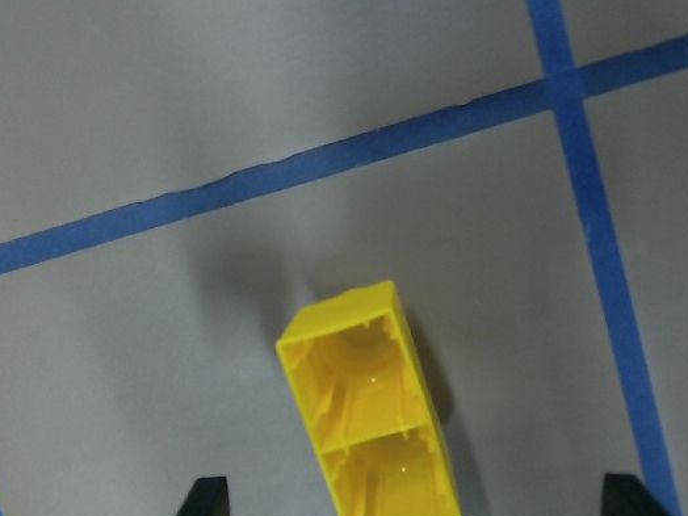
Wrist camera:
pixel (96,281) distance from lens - 209 mm
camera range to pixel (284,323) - 207 mm
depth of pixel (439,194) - 195 mm
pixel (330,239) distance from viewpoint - 200 mm
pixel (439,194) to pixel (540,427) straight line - 87 mm
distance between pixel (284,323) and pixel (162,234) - 50 mm
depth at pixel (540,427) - 205 mm
